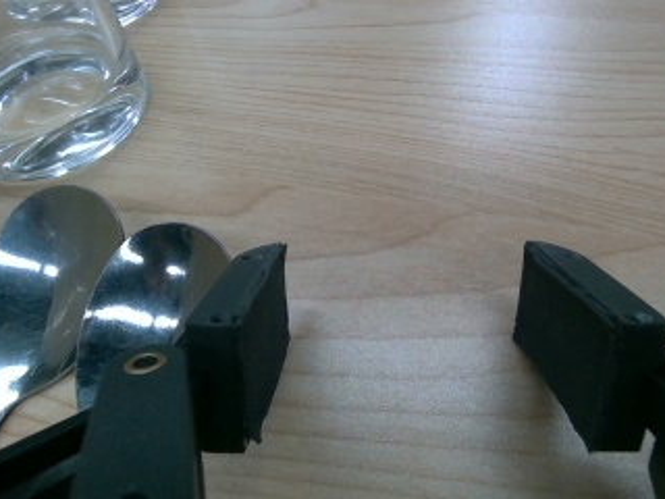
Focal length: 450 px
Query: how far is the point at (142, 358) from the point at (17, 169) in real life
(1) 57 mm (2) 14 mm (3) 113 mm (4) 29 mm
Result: 3
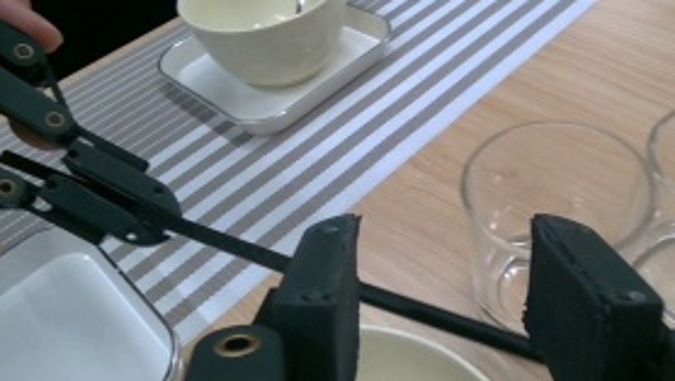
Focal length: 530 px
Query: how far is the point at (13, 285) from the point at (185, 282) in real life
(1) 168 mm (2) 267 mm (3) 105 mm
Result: 3
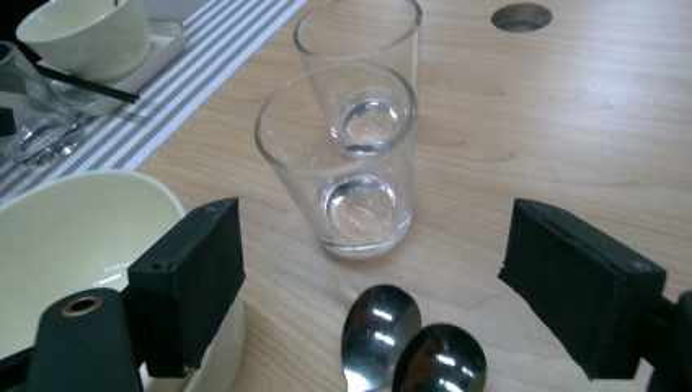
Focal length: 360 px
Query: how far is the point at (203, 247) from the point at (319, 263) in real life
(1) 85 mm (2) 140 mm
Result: 2
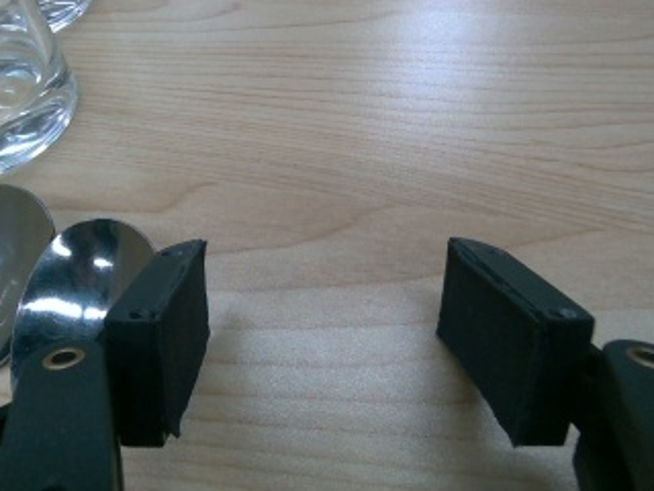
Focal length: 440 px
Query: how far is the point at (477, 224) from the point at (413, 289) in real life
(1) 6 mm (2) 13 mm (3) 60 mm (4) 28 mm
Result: 4
